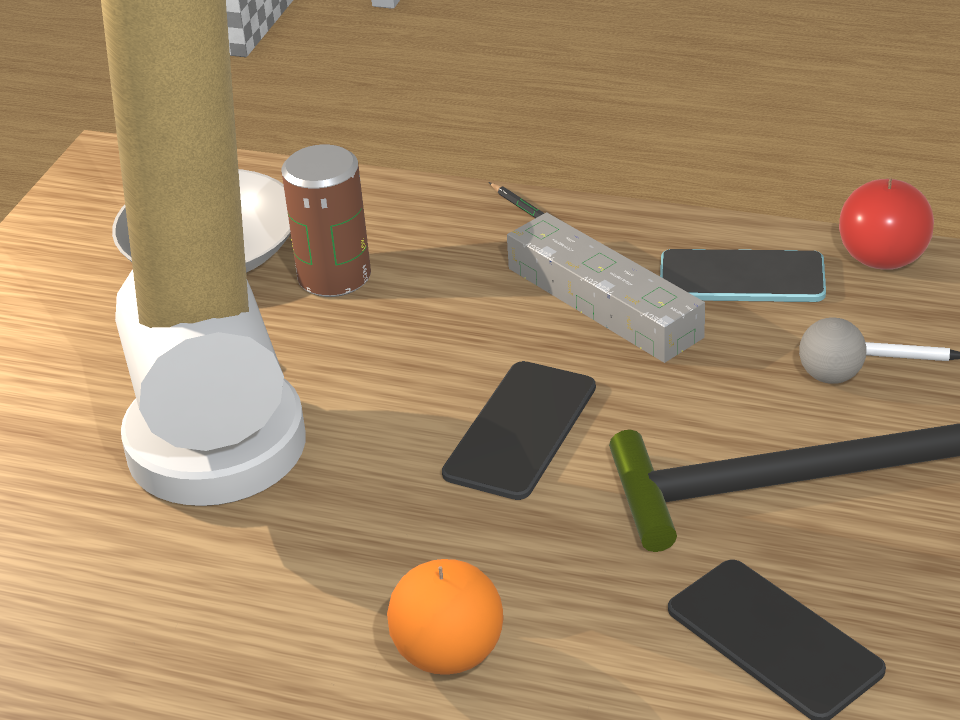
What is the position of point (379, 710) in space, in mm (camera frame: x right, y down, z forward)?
(-69, 239, 1271)

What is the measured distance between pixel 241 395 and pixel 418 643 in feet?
0.85

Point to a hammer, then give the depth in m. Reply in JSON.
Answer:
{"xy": [759, 471], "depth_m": 1.406}

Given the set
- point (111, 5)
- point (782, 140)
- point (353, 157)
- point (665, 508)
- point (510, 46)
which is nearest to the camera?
point (111, 5)

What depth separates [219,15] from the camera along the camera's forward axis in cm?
124.9

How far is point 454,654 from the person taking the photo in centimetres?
125.3

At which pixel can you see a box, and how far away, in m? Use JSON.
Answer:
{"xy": [607, 287], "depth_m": 1.571}

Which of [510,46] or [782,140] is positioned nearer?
[782,140]

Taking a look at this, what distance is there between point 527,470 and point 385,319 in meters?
0.24

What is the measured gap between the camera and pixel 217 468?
4.674 feet

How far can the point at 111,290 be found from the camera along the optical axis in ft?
5.50

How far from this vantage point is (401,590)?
1269 millimetres

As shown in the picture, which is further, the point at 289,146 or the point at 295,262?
the point at 289,146

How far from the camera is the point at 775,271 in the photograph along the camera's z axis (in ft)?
5.34

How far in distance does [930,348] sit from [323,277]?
1.708 feet

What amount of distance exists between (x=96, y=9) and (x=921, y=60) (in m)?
1.71

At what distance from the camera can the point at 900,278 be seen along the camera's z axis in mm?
1621

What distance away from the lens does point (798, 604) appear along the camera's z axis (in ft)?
4.31

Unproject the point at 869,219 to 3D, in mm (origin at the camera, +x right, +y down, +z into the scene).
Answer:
(332, -120, 1588)
